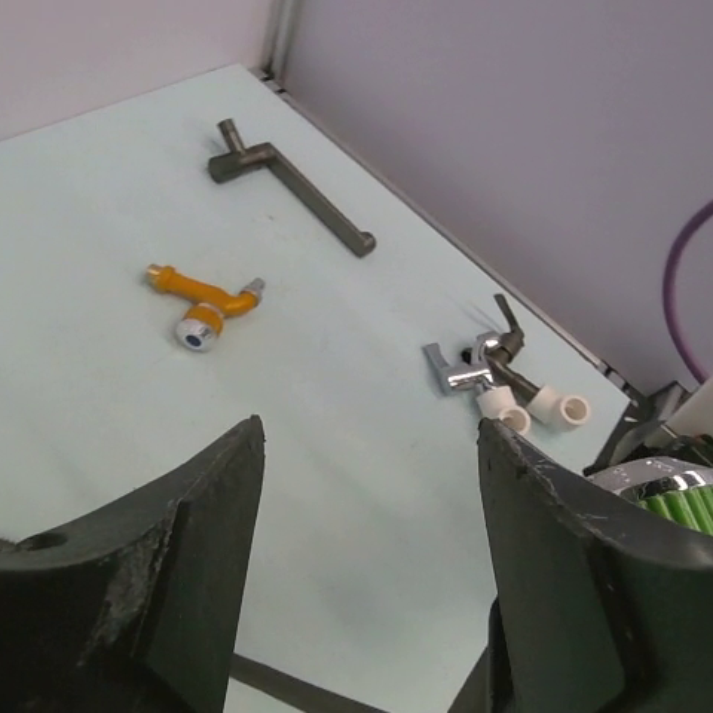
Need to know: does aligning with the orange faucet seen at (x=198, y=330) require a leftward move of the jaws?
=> yes
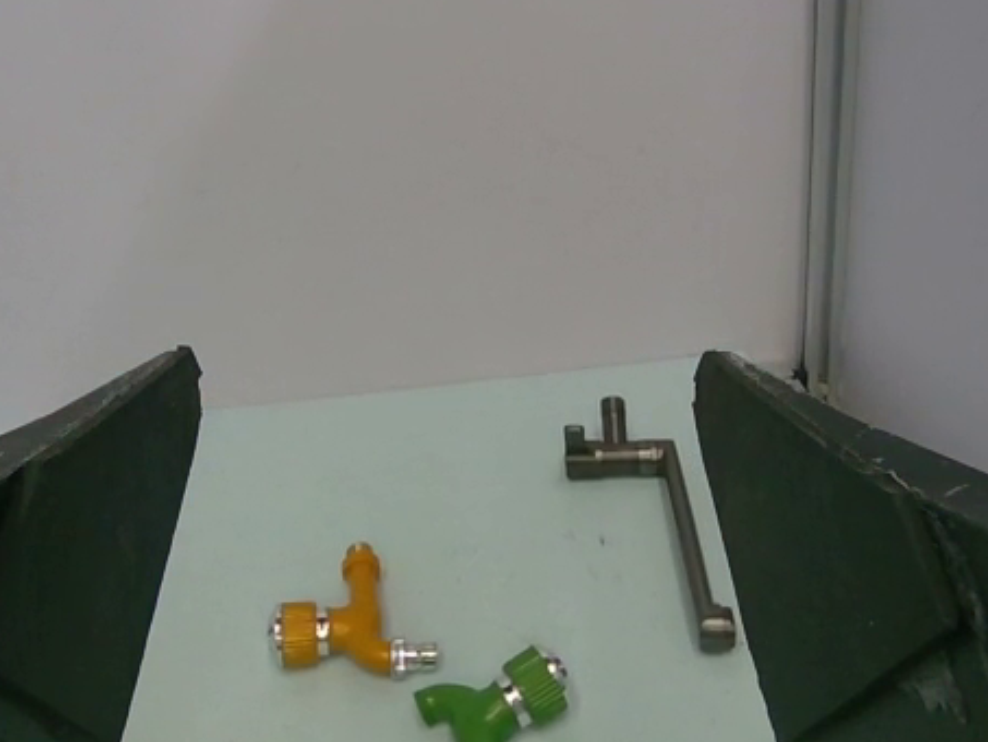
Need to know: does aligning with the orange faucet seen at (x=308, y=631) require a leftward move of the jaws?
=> yes
